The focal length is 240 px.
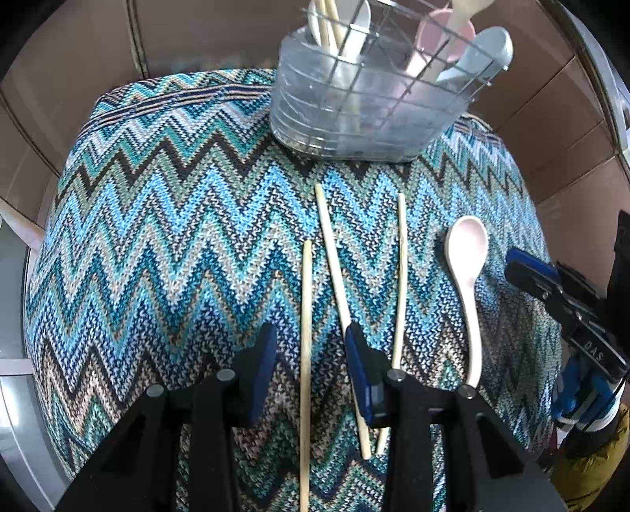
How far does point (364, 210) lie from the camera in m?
0.17

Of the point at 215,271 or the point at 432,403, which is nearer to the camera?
the point at 432,403

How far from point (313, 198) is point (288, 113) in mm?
62

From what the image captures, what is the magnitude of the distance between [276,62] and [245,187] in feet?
0.60

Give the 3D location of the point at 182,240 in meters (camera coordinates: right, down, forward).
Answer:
(-0.082, -0.015, 0.137)

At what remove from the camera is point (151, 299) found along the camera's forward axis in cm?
12.3

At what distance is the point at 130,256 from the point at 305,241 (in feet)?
0.39

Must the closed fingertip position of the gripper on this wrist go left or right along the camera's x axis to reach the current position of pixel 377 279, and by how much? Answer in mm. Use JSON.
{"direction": "right", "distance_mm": 44}

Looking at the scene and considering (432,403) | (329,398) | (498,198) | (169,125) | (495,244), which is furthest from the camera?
(498,198)

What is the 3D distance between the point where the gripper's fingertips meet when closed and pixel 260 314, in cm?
3.1

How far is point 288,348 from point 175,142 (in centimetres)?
17.6

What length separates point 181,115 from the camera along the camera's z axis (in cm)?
16.0

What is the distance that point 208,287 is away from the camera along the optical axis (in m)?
0.13

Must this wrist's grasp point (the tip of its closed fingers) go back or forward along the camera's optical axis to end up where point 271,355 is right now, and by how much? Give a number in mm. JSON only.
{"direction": "back", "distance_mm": 28}

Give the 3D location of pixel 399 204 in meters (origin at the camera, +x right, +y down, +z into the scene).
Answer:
(0.068, -0.048, 0.177)

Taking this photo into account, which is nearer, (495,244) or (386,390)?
(386,390)

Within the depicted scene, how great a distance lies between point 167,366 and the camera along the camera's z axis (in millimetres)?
116

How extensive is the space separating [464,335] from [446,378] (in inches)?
1.51

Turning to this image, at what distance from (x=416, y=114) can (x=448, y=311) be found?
14.7cm

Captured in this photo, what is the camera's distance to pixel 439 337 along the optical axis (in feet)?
0.52

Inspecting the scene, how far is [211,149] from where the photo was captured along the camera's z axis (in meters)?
0.16

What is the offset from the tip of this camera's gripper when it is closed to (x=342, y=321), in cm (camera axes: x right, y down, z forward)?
(1.9, -0.1, 1.4)

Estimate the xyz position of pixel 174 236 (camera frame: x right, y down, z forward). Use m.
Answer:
(-0.088, -0.018, 0.136)

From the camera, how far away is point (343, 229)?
0.16 metres

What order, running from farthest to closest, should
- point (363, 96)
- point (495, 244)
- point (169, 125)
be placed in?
point (495, 244) > point (169, 125) > point (363, 96)

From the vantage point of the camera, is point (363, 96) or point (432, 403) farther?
point (363, 96)

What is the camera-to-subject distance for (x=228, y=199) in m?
0.15
